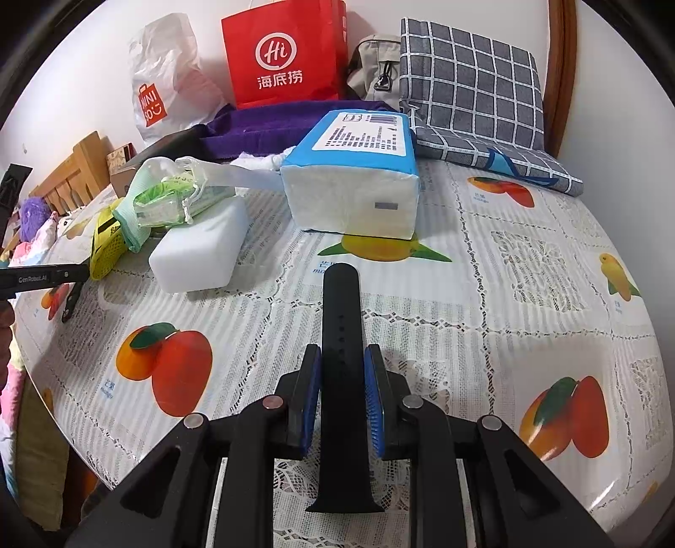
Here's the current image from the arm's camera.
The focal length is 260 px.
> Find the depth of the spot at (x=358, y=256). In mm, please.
approx. 171 mm
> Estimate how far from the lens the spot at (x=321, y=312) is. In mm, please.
approx. 145 mm
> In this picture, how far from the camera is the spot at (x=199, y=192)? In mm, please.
approx. 146 mm
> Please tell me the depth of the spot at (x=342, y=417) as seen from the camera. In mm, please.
approx. 100 mm
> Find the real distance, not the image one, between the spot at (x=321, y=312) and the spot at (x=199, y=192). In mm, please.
approx. 114 mm
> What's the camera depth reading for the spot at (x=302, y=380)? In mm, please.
approx. 86 mm
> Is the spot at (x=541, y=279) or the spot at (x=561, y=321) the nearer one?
the spot at (x=561, y=321)
